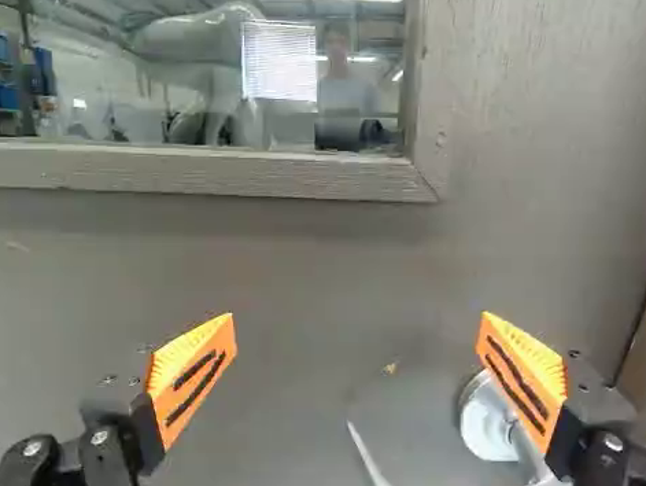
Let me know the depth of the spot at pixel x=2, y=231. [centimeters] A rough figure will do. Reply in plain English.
Relative to the camera, the spot at pixel x=2, y=231 sits at a depth of 21 centimeters.
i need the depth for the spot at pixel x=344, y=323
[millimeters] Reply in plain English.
The estimated depth of the spot at pixel x=344, y=323 from the camera is 207 millimeters.
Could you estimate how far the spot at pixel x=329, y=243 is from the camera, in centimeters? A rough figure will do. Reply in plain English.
The spot at pixel x=329, y=243 sits 19 centimeters from the camera.
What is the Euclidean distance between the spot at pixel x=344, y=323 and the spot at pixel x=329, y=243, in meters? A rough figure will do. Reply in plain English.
The vector from the spot at pixel x=344, y=323 to the spot at pixel x=329, y=243 has a length of 0.05 meters.
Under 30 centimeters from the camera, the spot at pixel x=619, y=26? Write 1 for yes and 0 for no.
1
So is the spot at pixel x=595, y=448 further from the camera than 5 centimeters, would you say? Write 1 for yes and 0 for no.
1
